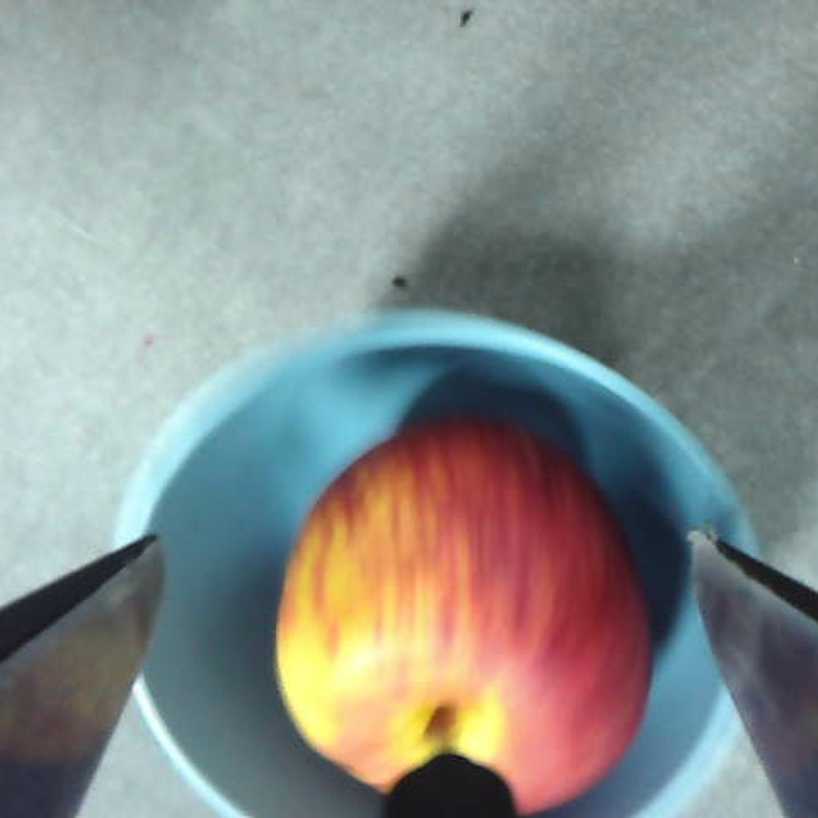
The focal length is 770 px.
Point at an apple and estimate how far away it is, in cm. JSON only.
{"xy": [462, 612], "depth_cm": 13.3}
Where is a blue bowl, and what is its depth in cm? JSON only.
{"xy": [227, 484], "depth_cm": 16.8}
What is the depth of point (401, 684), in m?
0.132
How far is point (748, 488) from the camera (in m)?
0.189
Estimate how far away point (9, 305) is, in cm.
20.3
